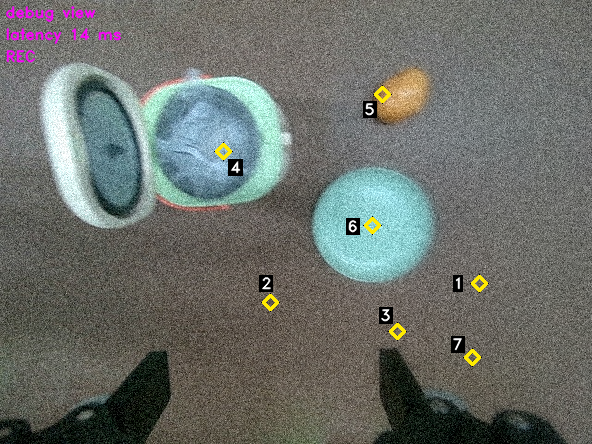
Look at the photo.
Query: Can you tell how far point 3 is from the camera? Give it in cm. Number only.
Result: 65.6
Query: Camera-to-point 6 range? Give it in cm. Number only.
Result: 62.0
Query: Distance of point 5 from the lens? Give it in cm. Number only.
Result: 53.9
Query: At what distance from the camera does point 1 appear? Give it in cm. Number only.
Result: 62.2
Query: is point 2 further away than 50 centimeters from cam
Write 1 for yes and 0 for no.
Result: 1
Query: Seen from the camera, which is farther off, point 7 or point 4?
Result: point 7
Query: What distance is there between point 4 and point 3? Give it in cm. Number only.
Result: 45.2
